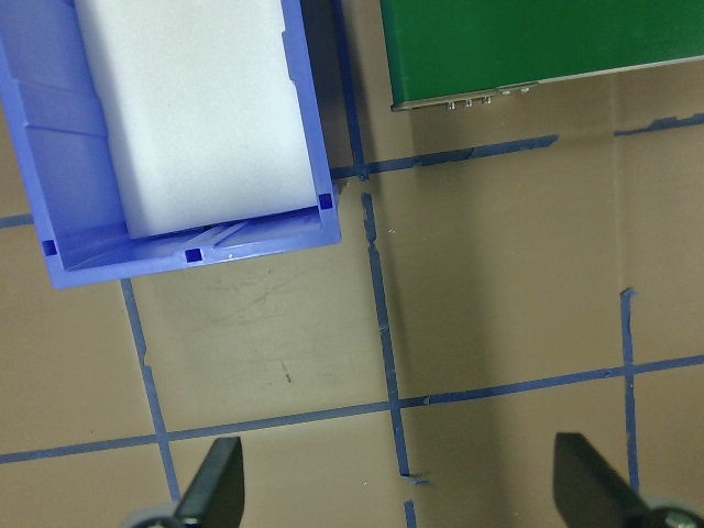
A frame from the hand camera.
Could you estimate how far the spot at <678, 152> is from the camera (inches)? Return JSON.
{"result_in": 18.4}
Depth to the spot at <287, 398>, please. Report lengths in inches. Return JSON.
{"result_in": 20.2}
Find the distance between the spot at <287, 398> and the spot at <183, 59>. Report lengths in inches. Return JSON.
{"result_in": 12.9}
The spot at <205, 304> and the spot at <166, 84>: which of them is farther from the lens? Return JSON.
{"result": "spot at <205, 304>"}
